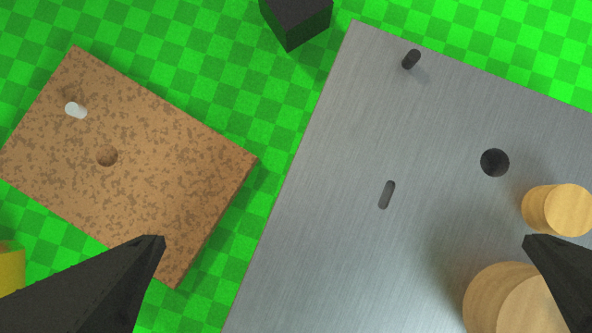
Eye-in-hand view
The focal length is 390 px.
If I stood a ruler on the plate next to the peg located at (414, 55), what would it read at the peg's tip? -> 0.4 inches
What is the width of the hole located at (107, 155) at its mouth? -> 0.5 inches
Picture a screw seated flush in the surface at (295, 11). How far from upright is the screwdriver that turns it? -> 0 deg
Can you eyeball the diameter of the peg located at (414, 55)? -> 0.2 inches
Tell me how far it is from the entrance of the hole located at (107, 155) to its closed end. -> 0.2 inches
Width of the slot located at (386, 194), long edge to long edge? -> 0.2 inches
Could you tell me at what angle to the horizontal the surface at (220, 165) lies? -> 0 deg
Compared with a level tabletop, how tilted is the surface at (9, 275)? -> 89 deg
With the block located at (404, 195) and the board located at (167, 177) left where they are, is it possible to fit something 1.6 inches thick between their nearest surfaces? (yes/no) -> no
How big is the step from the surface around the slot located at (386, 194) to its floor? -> 0.2 inches
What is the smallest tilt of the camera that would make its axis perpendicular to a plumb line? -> 85 deg
